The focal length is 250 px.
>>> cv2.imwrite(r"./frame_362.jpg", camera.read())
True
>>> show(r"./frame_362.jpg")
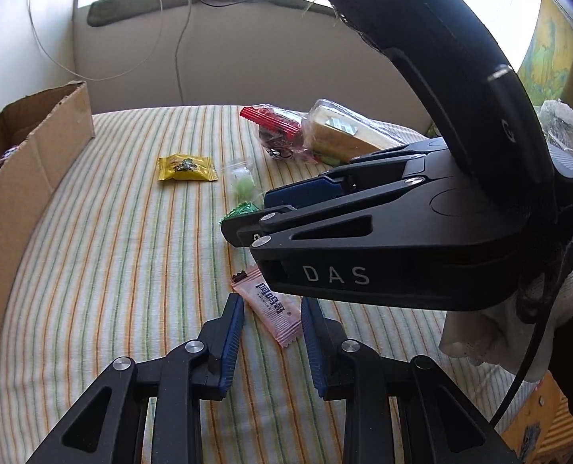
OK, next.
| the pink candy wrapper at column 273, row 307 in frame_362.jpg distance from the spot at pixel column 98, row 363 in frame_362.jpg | 10.0 centimetres |
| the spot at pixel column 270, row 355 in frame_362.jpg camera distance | 11.2 centimetres |
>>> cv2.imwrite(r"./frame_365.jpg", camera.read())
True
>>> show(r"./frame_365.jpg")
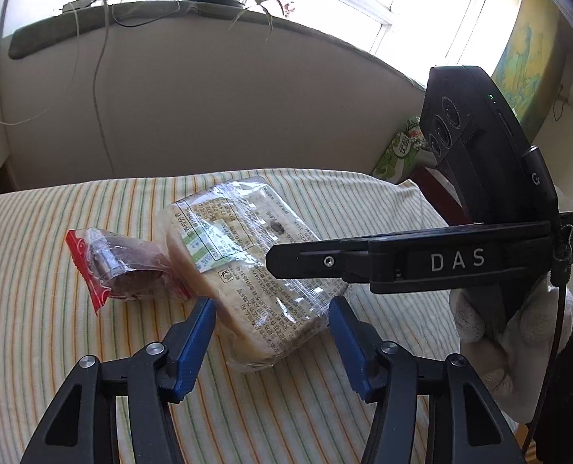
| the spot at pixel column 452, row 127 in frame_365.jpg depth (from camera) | 9.7 centimetres |
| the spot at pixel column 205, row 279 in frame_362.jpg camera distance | 13.0 centimetres |
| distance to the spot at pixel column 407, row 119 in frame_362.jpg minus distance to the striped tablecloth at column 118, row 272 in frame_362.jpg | 63.9 centimetres |
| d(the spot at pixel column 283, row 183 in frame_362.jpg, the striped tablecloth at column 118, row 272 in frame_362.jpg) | 13.9 centimetres |
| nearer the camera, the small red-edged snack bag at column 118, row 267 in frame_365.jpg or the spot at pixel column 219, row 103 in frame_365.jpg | the small red-edged snack bag at column 118, row 267 in frame_365.jpg |
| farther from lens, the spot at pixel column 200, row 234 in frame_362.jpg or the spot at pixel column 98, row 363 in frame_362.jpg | the spot at pixel column 200, row 234 in frame_362.jpg |
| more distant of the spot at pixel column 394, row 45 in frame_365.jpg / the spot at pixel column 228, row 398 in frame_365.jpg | the spot at pixel column 394, row 45 in frame_365.jpg |
